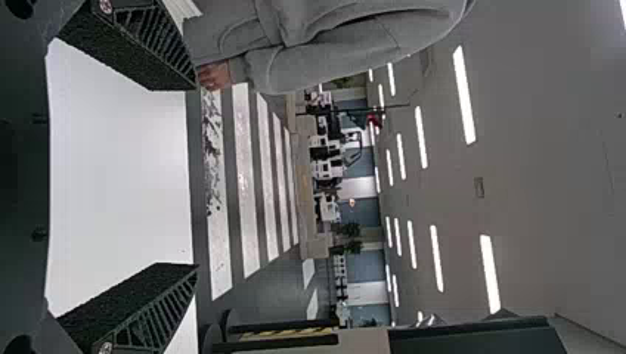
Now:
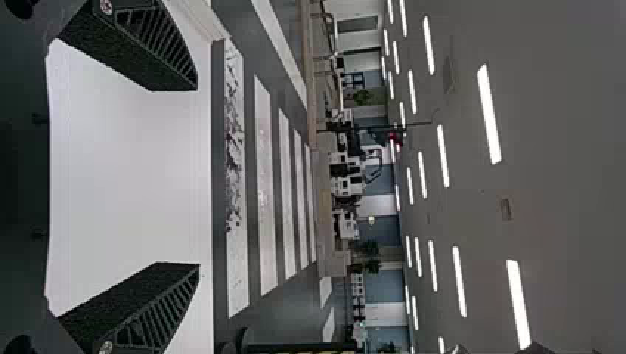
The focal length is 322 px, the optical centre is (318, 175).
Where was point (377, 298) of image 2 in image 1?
[359, 278]
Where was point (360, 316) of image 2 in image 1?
[343, 296]
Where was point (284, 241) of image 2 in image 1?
[265, 224]
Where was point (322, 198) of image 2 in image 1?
[303, 181]
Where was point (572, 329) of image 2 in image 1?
[537, 297]
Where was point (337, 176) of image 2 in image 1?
[317, 159]
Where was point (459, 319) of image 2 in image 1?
[437, 294]
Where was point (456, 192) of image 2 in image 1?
[434, 173]
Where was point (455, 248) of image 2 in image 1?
[433, 227]
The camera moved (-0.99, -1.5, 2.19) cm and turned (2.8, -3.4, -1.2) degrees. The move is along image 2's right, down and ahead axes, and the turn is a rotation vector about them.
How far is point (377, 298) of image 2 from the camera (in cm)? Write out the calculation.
In image 1: (359, 278)
Lens distortion: small
Without the rotation = (359, 278) rotated by (-2.8, 3.4, 1.2) degrees = (377, 298)
Shift in x = 377 - 377 = 0 px, too small to triangulate
Depth by eye ~ 1407.1 cm
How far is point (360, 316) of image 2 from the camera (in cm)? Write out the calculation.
In image 1: (343, 296)
Lens distortion: small
Without the rotation = (343, 296) rotated by (-2.8, 3.4, 1.2) degrees = (360, 316)
Shift in x = 360 - 360 = 0 px, too small to triangulate
Depth by eye ~ 1396.6 cm
